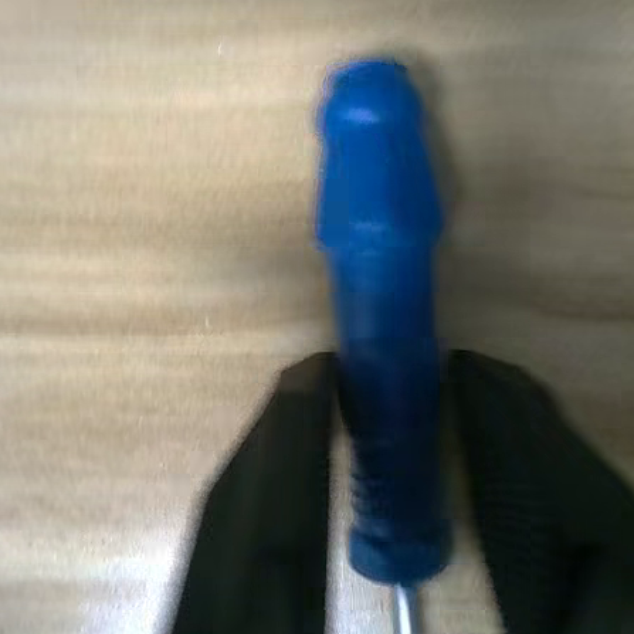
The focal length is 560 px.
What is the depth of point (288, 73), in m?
0.103
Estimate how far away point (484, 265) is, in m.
0.101
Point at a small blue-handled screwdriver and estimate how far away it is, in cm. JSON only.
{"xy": [380, 288], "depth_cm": 8.9}
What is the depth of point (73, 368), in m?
0.108
